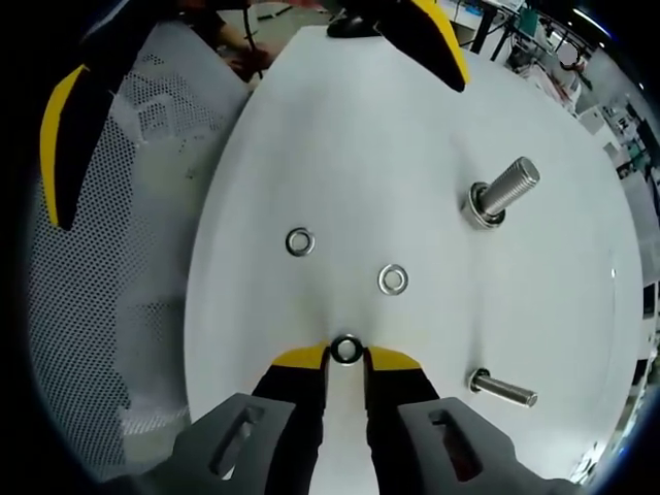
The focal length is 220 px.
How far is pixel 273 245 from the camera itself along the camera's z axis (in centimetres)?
13.9

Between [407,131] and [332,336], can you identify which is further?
[407,131]

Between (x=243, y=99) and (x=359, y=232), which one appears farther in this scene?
(x=243, y=99)

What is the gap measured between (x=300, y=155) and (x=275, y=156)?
0.81 inches

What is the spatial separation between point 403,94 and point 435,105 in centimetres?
3.7

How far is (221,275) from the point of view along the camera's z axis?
5.30 inches

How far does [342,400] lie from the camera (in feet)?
0.371

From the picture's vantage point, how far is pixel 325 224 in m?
0.143

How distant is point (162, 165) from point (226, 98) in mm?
104

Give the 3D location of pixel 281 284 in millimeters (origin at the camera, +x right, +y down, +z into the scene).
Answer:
(-36, 20, 133)

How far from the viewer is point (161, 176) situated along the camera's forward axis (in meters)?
0.123

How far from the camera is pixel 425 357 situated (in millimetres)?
119

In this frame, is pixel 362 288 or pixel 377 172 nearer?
pixel 362 288

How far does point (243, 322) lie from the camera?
12.7 cm

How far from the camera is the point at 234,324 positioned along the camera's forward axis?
126 millimetres

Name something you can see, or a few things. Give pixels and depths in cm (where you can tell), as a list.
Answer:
- small bolt [504, 388]
- washer [348, 350]: 12.1 cm
- white worktop [340, 155]: 15.8 cm
- large bolt [502, 190]: 10.5 cm

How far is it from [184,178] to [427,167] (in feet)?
0.658

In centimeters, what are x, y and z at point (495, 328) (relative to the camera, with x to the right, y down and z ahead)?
(11.4, 5.5, 12.2)
